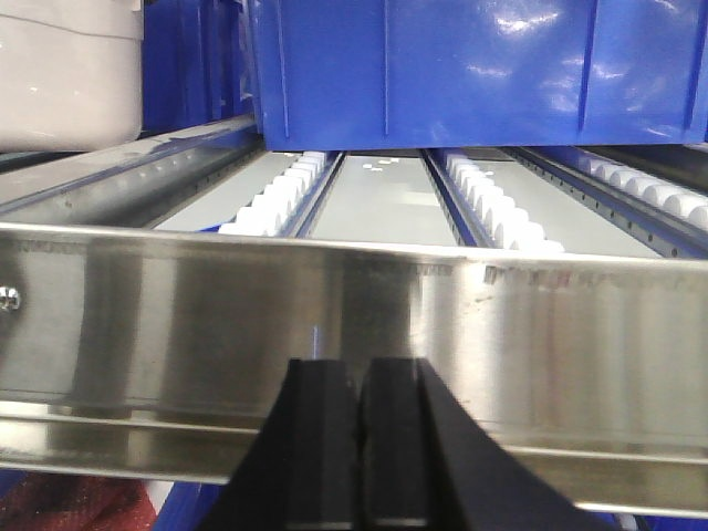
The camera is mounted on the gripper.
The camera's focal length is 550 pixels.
Prompt: Say the depth of point [311, 167].
1) 463 mm 2) 250 mm
Response: 1

Prompt: how far is it the rail @ [354, 298] to point [179, 288]
1) 57 mm 2) 189 mm 3) 85 mm 4) 127 mm
Response: 1

Prompt: Where along the depth axis is the rail @ [354, 298], counting from the camera?
1) 1700 mm 2) 798 mm 3) 176 mm 4) 374 mm
Response: 3

Prompt: Point [414, 40] is how far from the camera?
1) 510 mm 2) 810 mm
Response: 1

Prompt: Point [627, 481] is how far from point [263, 434]?
1) 157 mm 2) 56 mm 3) 94 mm 4) 262 mm
Response: 1

